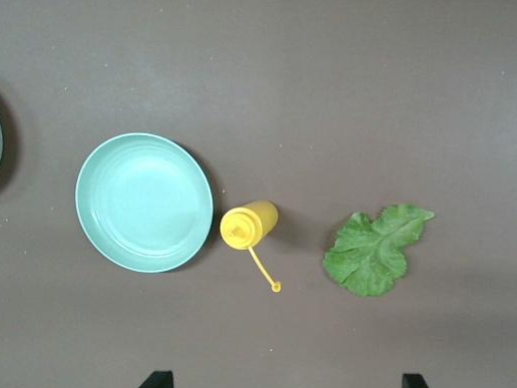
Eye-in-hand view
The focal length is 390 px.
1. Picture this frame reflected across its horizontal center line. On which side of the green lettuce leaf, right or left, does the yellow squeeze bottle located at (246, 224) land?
Left.
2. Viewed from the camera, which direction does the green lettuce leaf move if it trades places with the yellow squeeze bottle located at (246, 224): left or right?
Left.
